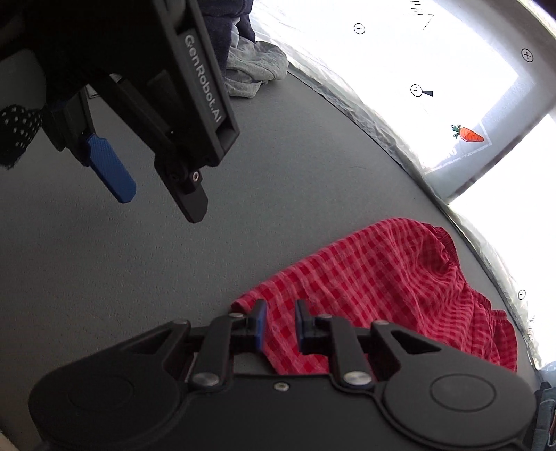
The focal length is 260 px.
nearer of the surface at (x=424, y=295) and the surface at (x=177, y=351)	the surface at (x=177, y=351)
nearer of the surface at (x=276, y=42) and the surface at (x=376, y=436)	the surface at (x=376, y=436)
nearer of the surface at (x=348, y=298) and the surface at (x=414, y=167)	the surface at (x=348, y=298)
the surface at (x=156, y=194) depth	20 cm
